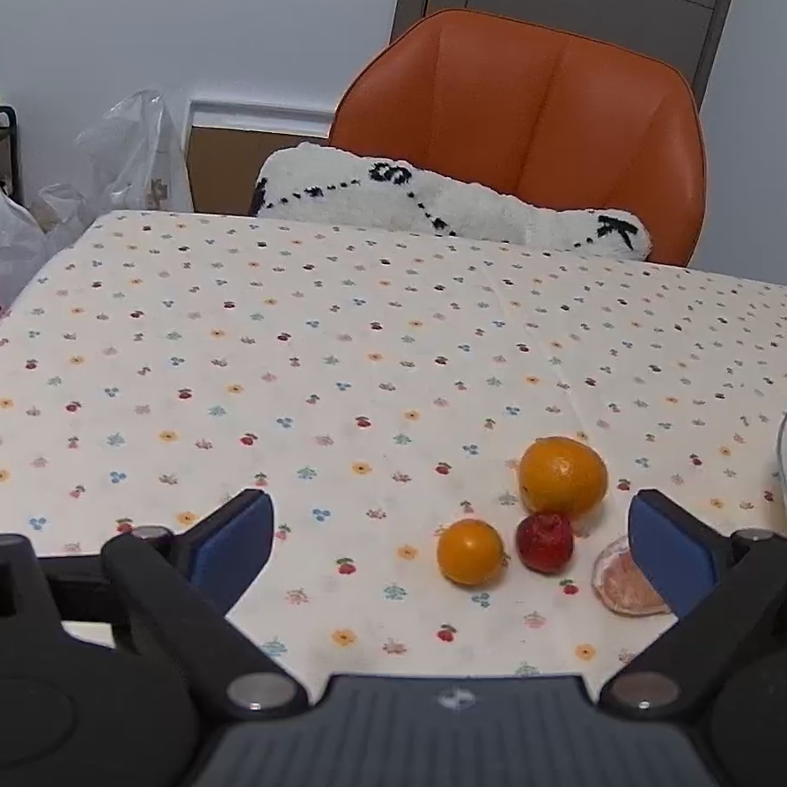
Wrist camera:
Is the red fruit at pixel <541, 535> narrow enough for the jaws at an opening of 1 centimeter? nope
Camera stays still; the red fruit at pixel <541, 535> moves. Right or left to be horizontally centred? left
